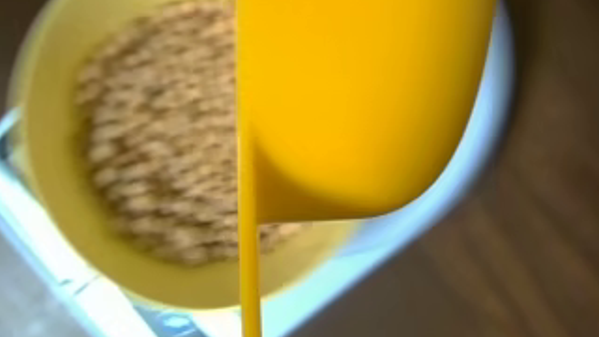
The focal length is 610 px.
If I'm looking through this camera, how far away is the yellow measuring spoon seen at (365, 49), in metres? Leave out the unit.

0.100

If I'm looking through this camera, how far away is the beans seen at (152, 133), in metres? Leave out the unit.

0.223

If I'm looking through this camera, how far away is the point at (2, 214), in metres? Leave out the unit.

0.266

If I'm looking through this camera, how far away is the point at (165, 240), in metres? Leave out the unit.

0.221

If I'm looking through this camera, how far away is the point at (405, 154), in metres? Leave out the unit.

0.107

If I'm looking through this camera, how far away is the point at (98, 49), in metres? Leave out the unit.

0.216

